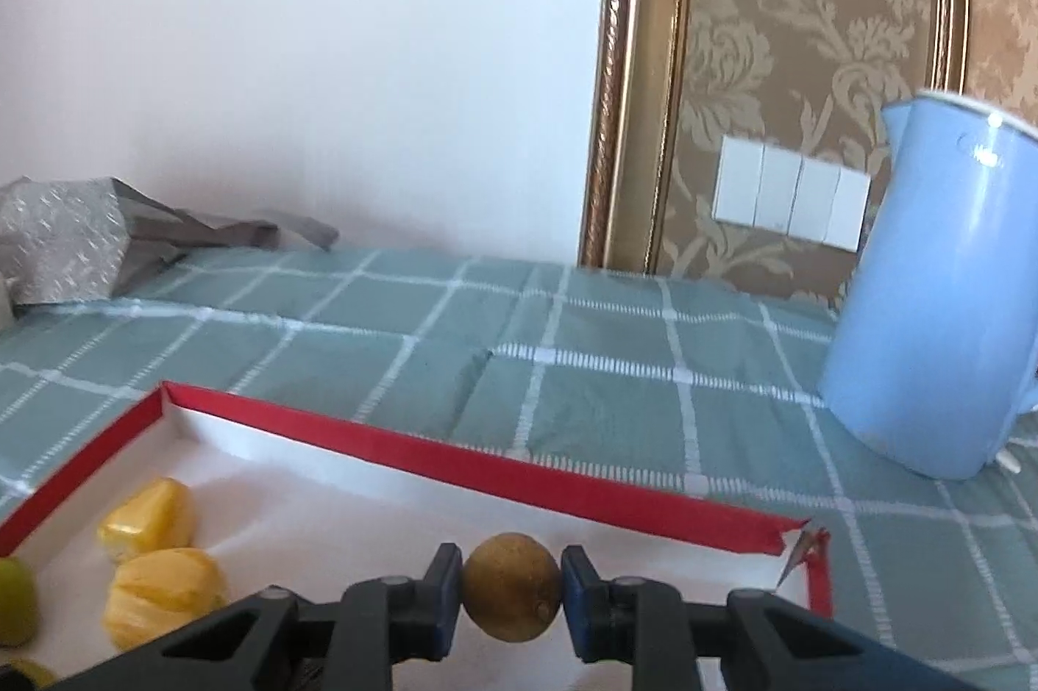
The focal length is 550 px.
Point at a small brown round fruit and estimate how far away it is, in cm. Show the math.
Location: (510, 573)
Edges: (511, 533), (511, 642)
Apparent size = 642 - 533 = 109 px
Physical size ≈ 2.7 cm
Depth = focal length * physical size / apparent size = 550 * 2.7 / 109 = 13.6 cm
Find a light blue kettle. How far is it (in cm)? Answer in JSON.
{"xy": [939, 344], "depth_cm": 24.9}
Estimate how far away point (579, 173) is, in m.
0.587
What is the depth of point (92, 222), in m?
0.374
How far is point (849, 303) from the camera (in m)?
0.317
